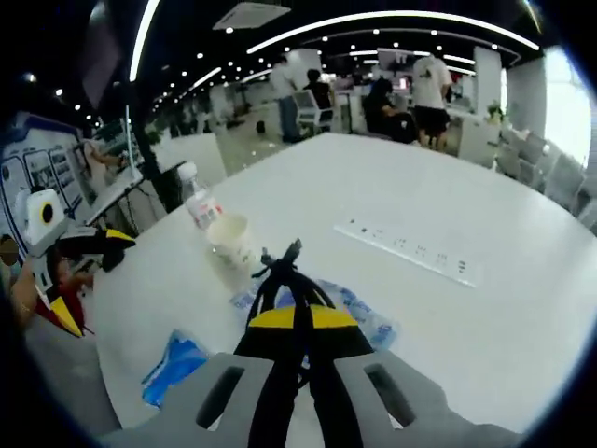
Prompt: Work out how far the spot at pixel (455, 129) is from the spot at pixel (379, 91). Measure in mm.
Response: Approximately 1200 mm.

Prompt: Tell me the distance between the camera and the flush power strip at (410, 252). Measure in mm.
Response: Close to 293 mm.

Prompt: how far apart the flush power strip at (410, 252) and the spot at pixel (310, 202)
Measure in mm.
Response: Estimated: 249 mm.

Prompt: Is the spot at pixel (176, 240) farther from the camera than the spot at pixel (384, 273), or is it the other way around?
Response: The spot at pixel (176, 240) sits farther back.

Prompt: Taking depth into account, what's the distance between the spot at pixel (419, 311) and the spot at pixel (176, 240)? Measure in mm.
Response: Estimated: 509 mm.

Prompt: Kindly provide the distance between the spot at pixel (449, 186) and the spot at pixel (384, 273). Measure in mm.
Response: About 369 mm.

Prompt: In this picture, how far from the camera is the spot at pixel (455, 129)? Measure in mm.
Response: Around 1844 mm.

